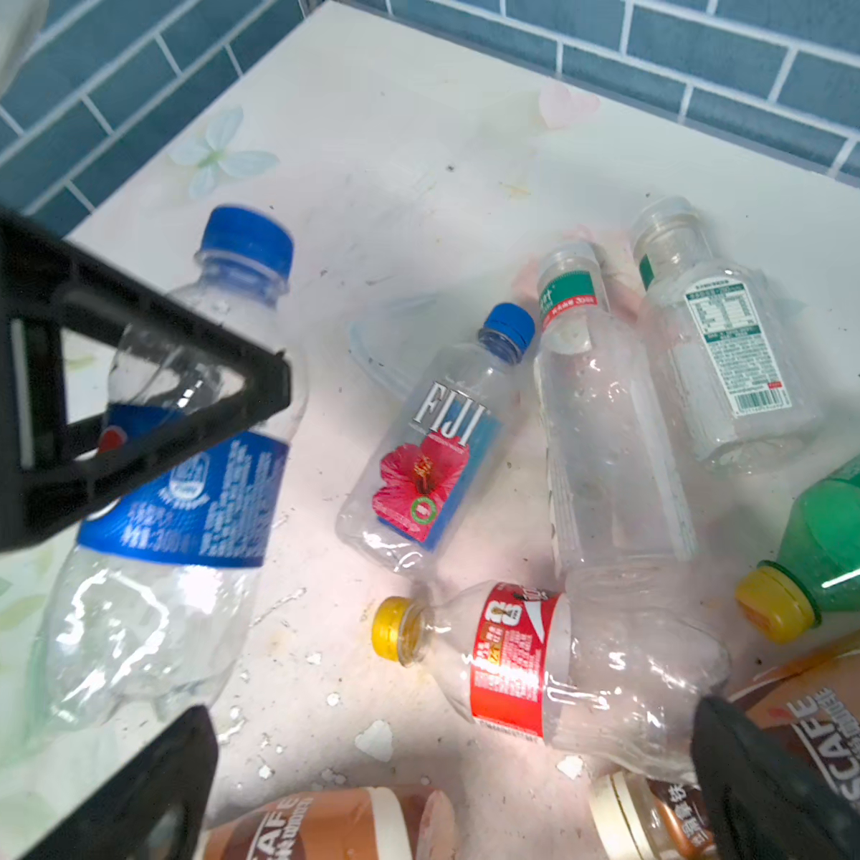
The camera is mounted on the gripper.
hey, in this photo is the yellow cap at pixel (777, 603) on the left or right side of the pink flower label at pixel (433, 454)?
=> right
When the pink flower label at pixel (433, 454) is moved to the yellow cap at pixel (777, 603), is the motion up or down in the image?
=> down
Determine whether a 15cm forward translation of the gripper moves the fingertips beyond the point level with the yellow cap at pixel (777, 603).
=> yes
